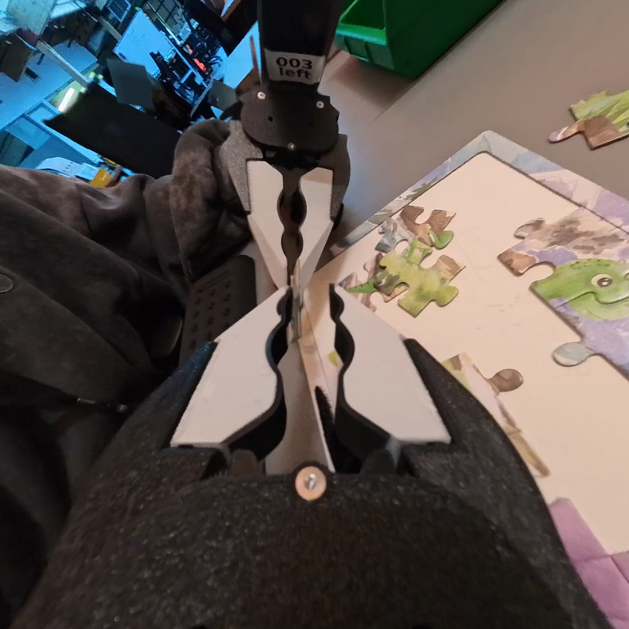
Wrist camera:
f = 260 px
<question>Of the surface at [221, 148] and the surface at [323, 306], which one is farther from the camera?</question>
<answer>The surface at [221, 148]</answer>
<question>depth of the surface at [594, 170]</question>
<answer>15.6 cm</answer>
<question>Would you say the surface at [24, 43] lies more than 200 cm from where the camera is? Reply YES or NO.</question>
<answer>YES</answer>
